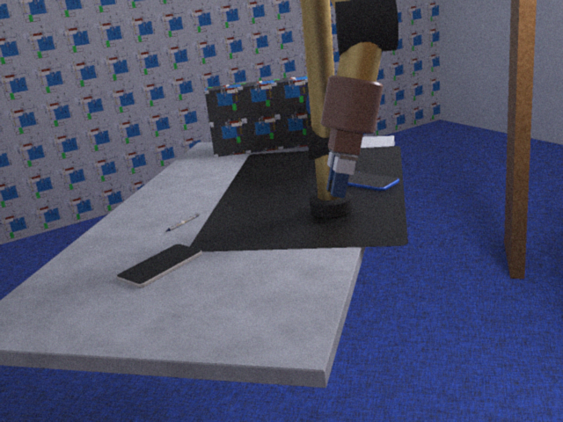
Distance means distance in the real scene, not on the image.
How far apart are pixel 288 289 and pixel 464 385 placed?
1.397m

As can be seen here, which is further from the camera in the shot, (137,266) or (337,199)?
(337,199)

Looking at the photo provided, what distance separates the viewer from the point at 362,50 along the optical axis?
2.686 ft

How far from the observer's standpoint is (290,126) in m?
1.853

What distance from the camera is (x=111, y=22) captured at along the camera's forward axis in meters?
3.911

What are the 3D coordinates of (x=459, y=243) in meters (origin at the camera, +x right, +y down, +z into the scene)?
(0.918, 0.166, 3.280)

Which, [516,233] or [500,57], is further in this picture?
[500,57]

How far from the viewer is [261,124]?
6.053 ft

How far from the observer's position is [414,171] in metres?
4.375

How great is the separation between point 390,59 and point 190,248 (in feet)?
13.793

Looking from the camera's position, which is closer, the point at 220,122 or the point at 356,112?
the point at 356,112

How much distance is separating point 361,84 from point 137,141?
3558mm

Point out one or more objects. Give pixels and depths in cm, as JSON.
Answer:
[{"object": "box", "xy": [258, 116], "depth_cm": 183.6}]

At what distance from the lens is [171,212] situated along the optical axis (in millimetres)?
1483

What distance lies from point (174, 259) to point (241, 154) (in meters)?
0.710

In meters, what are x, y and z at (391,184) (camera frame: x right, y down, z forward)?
(0.256, -0.063, 1.485)

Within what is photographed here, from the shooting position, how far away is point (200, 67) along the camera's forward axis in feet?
14.078

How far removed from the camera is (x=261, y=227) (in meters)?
1.343
